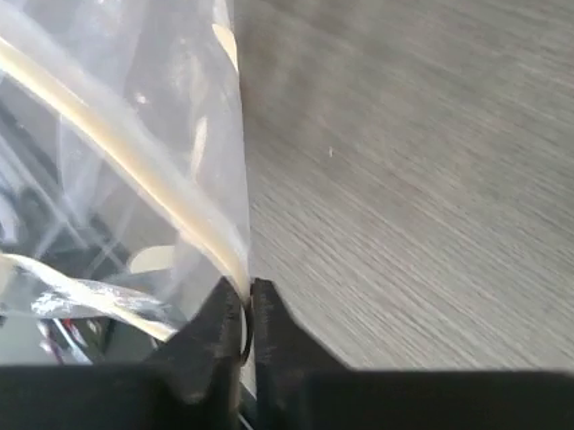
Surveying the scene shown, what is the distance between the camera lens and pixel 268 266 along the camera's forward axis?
12.78 inches

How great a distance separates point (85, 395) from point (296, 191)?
0.271 meters

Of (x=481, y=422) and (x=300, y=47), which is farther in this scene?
(x=300, y=47)

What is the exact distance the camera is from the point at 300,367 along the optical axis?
0.082 meters

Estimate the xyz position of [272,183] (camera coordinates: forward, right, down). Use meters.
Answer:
(0.313, -0.009, -0.019)

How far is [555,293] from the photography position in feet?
0.711

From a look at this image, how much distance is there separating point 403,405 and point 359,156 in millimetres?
242

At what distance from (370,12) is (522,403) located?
0.249m

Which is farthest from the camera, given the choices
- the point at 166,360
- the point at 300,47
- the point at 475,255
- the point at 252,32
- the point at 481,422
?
the point at 252,32

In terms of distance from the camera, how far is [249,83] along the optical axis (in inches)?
12.44

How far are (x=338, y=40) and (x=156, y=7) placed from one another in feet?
0.427

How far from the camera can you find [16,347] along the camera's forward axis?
0.643 metres

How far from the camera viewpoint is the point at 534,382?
35mm

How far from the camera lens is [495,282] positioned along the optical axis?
23.2cm

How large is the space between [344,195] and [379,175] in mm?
24

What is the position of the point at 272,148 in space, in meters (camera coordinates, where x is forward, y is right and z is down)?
(0.310, -0.009, -0.039)

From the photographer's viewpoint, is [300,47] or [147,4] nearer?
[300,47]

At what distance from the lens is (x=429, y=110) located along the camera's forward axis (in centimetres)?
24.3

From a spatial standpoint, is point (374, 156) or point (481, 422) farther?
point (374, 156)

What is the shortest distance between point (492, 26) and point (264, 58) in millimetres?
130

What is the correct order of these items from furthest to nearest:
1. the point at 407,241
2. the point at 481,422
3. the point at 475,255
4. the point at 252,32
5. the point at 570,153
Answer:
the point at 252,32 → the point at 407,241 → the point at 475,255 → the point at 570,153 → the point at 481,422

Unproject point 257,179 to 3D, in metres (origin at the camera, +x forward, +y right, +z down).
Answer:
(0.321, -0.018, -0.022)

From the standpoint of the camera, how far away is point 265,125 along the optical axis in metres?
0.311
